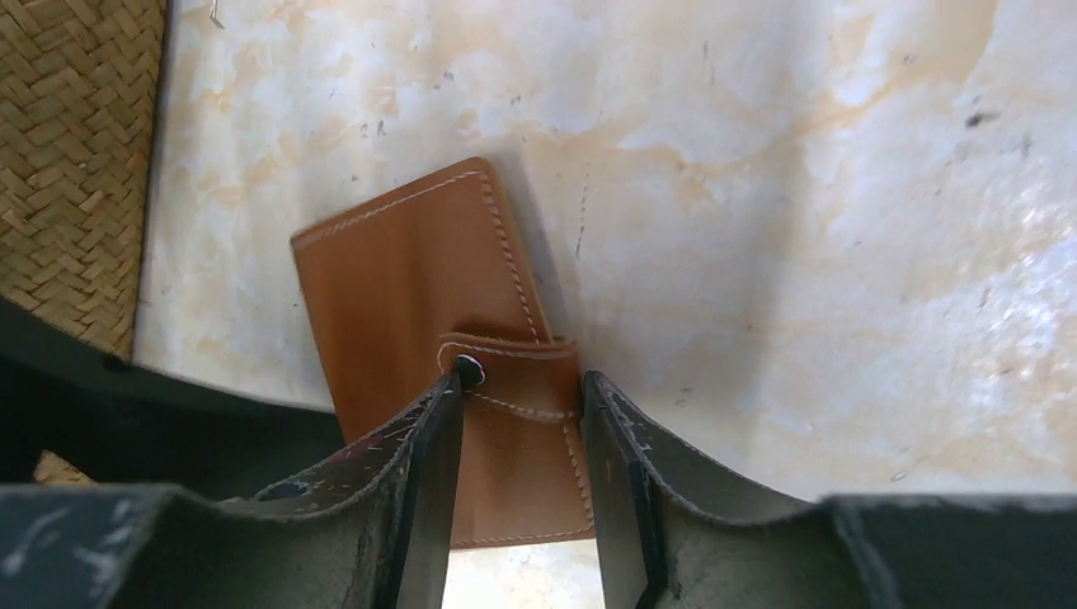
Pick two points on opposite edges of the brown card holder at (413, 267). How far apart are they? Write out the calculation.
True size ≈ 10.6 cm
Opposite edges: (381, 195), (521, 543)
Size in the image = sqrt((521 - 381)^2 + (543 - 195)^2) = 375 px
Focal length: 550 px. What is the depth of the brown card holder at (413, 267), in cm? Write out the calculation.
Depth = focal length * true size / size in the image = 550 * 10.6 / 375 = 15.5 cm
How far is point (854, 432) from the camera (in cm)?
12.4
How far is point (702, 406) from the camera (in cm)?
13.9
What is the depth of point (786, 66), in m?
0.114
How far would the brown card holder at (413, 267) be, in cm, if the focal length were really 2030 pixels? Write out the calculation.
Depth = focal length * true size / size in the image = 2030 * 10.6 / 375 = 57.4 cm
